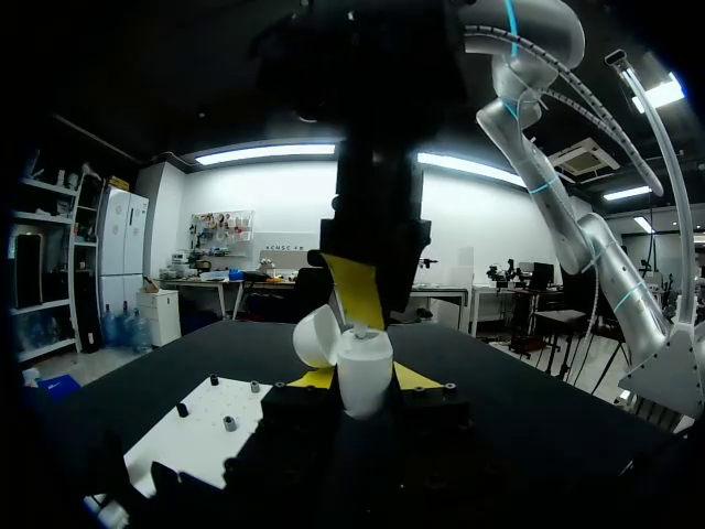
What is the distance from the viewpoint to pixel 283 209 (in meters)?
2.979

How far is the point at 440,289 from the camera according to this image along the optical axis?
7.502ft

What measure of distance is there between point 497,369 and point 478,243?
129.97 inches

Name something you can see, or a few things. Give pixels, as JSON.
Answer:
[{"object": "small white earbud", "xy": [359, 327]}, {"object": "white earbud case", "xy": [364, 379]}]

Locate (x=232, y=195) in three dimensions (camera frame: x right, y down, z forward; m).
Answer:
(-2.032, -1.227, 2.894)

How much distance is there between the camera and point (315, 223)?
9.927 ft

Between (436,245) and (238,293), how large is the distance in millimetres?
2673

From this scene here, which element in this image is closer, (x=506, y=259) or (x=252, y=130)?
(x=252, y=130)

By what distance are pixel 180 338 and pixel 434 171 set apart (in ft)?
11.828

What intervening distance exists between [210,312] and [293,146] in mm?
2361

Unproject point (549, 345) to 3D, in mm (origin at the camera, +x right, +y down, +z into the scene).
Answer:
(2365, 891, 2281)

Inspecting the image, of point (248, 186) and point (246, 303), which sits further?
point (248, 186)

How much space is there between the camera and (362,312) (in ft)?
0.322

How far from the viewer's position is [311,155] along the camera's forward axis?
300.1 centimetres

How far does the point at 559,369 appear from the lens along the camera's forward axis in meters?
1.631

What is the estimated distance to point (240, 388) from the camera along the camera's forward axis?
233mm

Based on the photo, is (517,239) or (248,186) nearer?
(248,186)

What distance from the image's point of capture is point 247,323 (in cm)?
58.8
